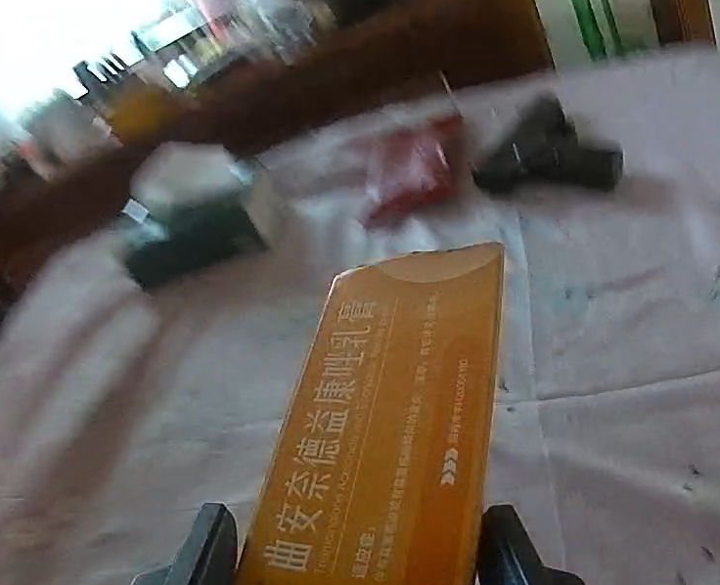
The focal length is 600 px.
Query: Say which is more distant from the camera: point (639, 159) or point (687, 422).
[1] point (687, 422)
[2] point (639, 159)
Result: [2] point (639, 159)
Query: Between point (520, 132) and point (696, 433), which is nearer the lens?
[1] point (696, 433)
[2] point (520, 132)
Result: [1] point (696, 433)
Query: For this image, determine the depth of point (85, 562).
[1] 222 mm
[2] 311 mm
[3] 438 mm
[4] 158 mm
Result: [2] 311 mm
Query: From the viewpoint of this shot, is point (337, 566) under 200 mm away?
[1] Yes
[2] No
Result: [1] Yes
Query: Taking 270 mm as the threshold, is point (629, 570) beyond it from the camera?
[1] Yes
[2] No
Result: [2] No
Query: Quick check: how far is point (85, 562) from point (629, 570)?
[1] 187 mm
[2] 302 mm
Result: [2] 302 mm
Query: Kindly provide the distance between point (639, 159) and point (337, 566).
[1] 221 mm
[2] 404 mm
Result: [2] 404 mm
